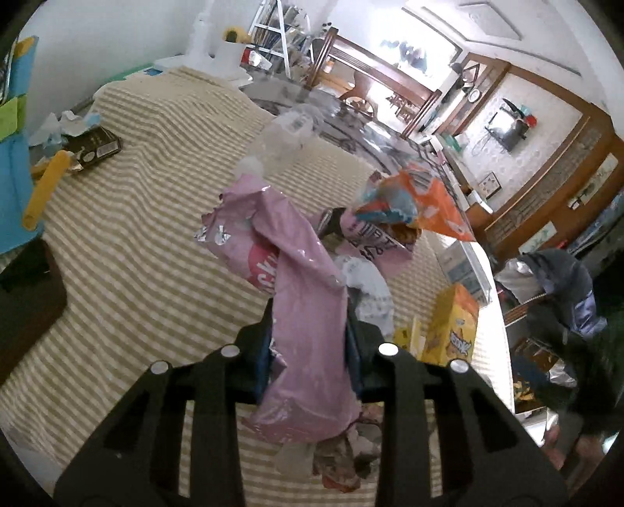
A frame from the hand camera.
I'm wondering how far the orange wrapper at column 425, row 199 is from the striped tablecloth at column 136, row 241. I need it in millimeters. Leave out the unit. 245
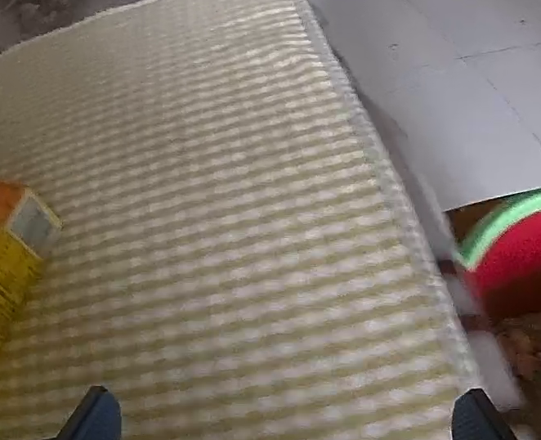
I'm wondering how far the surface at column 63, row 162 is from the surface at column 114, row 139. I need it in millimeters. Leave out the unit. 36
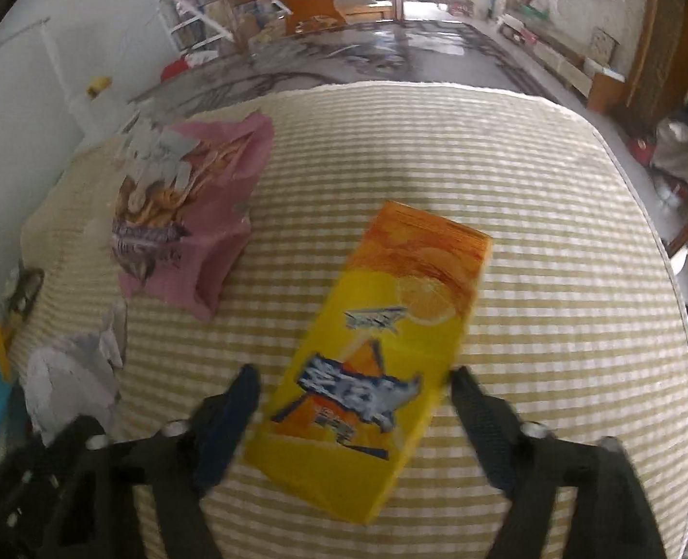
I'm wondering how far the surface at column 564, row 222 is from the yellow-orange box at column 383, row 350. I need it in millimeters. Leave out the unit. 158
